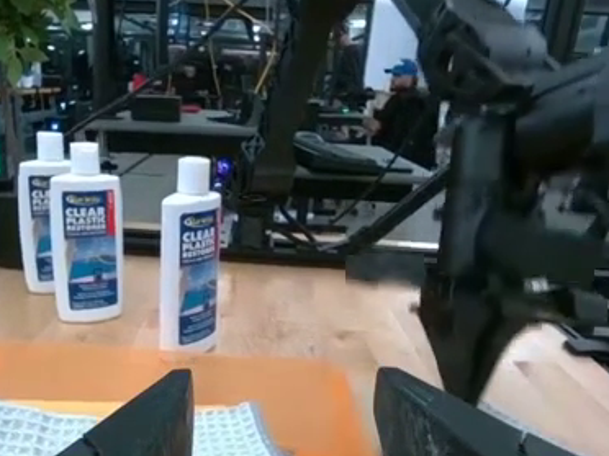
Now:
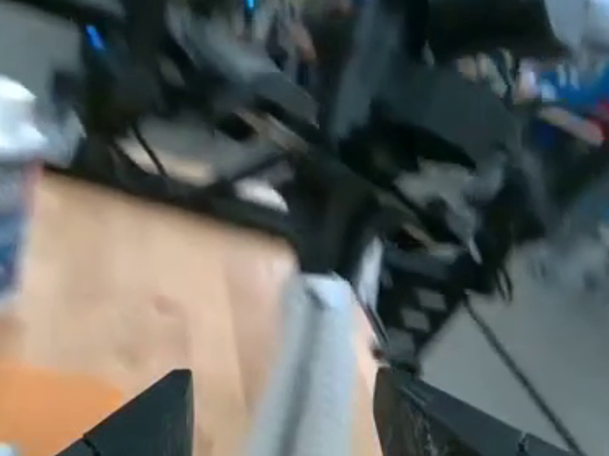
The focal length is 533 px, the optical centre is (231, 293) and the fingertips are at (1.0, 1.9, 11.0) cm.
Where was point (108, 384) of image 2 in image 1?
[337, 373]
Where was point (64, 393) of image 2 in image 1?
[293, 382]
